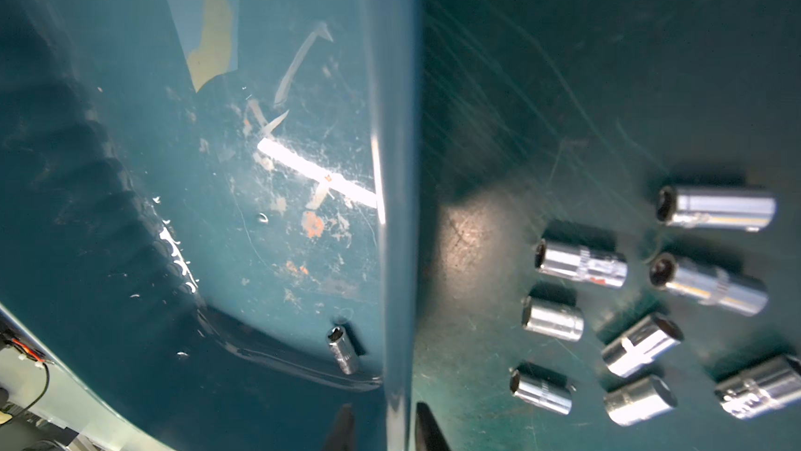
To have my jaws aim straight at the chrome socket near (709,284), which way in my camera view: up or down? Answer in a sentence.
To line up on the chrome socket near (709,284), the camera view shows the gripper should go up.
how far forward must the claw go to be level with the chrome socket near (709,284)
Answer in a sentence.
The along-axis distance from the fingertips to the chrome socket near (709,284) works out to 2.1 centimetres.
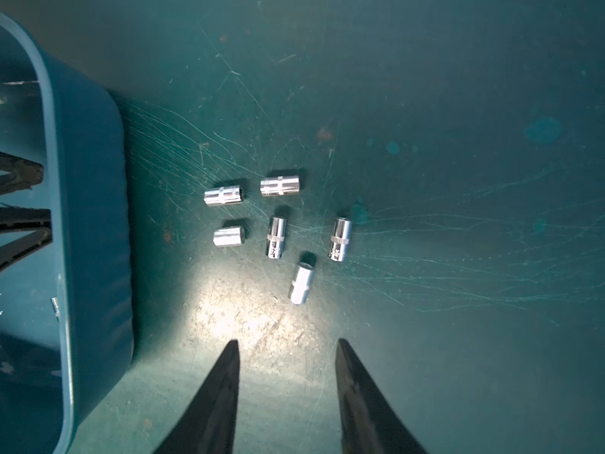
To have my jaws aim straight at the chrome socket near (230,194), which way in my camera view: up or down? Answer in a sentence.
To line up on the chrome socket near (230,194), the camera view shows the gripper should go up.
how far forward must the claw go to be level with the shiny metal socket near (343,224)
Answer in a sentence.
The along-axis distance from the fingertips to the shiny metal socket near (343,224) works out to 8.4 centimetres.
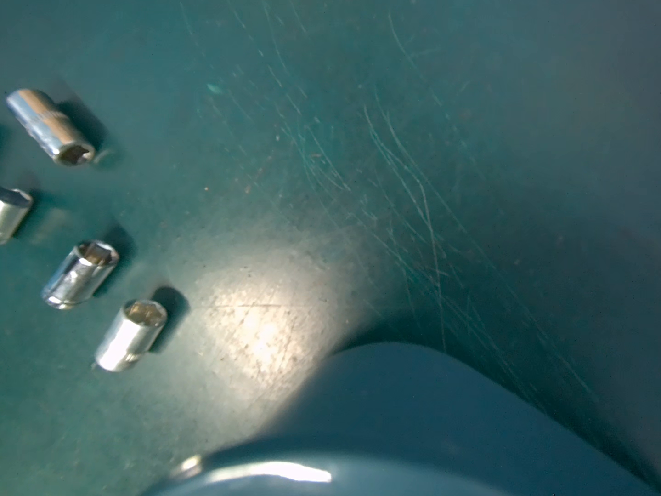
To have my jaws aim straight at the shiny metal socket near (42,119), which way in my camera view: up or down? Answer in a sentence.
To line up on the shiny metal socket near (42,119), the camera view shows the gripper should go up.
how far forward must the claw go to be level with the shiny metal socket near (42,119)
Answer in a sentence.
The along-axis distance from the fingertips to the shiny metal socket near (42,119) works out to 4.5 centimetres.
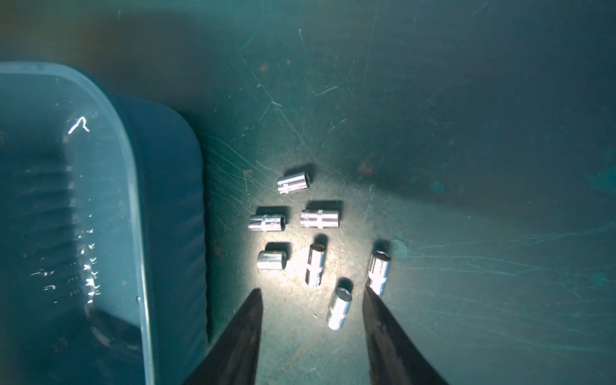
To have my jaws aim straight at the shiny metal socket near (292,183), which way in my camera view: up or down? Answer in a sentence.
To line up on the shiny metal socket near (292,183), the camera view shows the gripper should go up.
how far forward must the claw go to be level with the shiny metal socket near (292,183)
Answer in a sentence.
The along-axis distance from the fingertips to the shiny metal socket near (292,183) works out to 6.9 centimetres.
